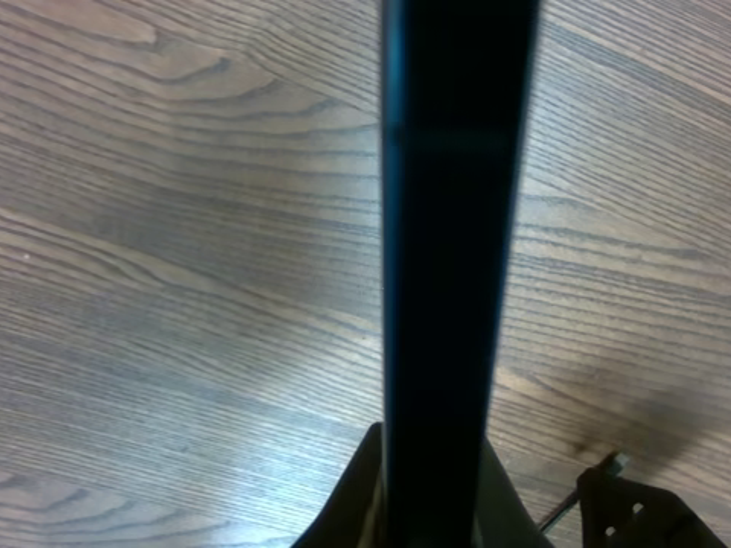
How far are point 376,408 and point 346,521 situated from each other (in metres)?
0.28

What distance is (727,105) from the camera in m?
0.30

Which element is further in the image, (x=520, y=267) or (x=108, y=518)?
(x=108, y=518)

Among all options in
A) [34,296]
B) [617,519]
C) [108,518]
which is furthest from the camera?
[108,518]

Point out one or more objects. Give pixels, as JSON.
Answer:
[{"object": "phone", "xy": [459, 229]}]

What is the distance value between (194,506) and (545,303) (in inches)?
10.76

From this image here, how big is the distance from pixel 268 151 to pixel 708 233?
295 mm

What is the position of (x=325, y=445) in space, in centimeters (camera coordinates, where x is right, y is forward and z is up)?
(-2.6, 33.7, -11.6)

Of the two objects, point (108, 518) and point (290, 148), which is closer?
point (290, 148)

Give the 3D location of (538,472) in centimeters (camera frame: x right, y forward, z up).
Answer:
(12.6, 35.0, -14.5)

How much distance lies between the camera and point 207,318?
31.5cm

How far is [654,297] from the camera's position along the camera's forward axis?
32.5 centimetres

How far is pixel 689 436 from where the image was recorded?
1.151ft

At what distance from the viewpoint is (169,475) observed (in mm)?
337

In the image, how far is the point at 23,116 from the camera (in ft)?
0.94

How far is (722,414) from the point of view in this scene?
34.8 centimetres

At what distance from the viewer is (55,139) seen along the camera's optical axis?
28.9cm

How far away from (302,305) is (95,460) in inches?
6.64
